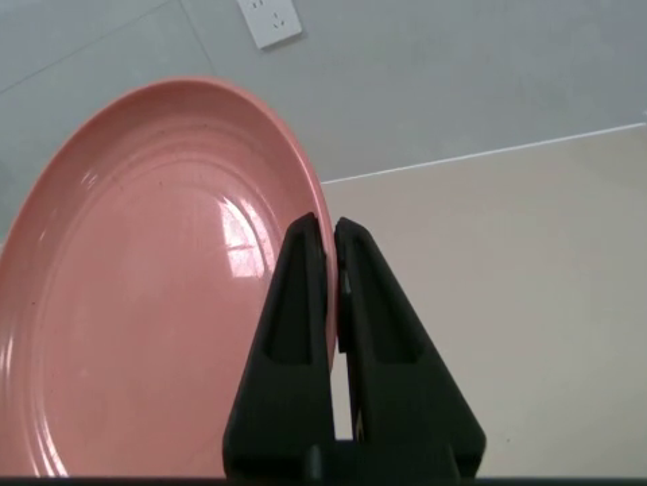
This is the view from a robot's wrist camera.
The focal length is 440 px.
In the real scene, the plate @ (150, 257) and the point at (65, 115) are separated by 0.896 metres, point to point.
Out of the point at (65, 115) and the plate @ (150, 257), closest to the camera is the plate @ (150, 257).
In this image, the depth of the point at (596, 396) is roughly 0.362 metres.
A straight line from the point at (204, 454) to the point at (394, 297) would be 0.088 metres long.
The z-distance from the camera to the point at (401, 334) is 0.087 metres.
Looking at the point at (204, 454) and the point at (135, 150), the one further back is the point at (135, 150).
